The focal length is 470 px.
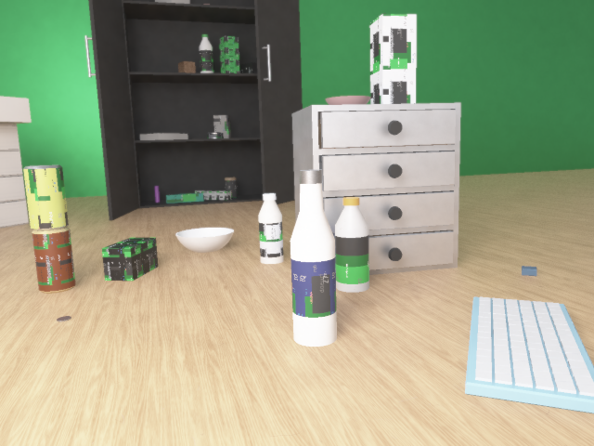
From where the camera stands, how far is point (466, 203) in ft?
6.871

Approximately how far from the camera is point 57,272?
35.59 inches

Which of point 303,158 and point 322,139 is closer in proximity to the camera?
point 322,139

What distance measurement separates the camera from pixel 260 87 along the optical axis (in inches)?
82.00

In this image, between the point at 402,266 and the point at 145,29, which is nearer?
the point at 402,266

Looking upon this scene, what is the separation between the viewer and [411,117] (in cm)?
92.1

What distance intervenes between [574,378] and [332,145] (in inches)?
22.00

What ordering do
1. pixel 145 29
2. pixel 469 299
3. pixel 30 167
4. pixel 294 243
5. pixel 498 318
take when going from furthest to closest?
pixel 145 29
pixel 30 167
pixel 469 299
pixel 498 318
pixel 294 243

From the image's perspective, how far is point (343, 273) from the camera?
2.799 feet

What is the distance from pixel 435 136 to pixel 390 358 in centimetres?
51.6

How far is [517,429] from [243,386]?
0.278 meters

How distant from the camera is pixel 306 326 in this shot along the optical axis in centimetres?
62.2

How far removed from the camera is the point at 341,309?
763mm

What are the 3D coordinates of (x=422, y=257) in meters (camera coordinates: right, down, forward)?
(0.259, 0.072, 0.969)

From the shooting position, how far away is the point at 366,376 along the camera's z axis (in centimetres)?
53.7

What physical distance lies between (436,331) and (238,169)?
2145 millimetres

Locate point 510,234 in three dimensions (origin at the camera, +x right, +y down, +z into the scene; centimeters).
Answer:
(60.9, 3.3, 134.0)
